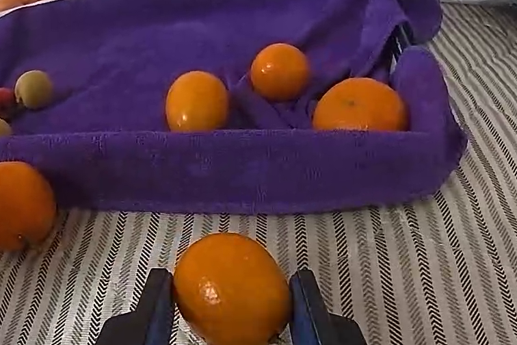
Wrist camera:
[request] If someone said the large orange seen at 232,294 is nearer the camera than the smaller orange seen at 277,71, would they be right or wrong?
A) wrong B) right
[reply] B
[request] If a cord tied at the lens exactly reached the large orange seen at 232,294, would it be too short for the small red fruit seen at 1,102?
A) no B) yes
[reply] B
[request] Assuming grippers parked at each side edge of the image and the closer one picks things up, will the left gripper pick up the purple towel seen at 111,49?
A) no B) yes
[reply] B
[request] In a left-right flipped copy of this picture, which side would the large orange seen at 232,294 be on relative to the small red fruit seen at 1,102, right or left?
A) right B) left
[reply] B
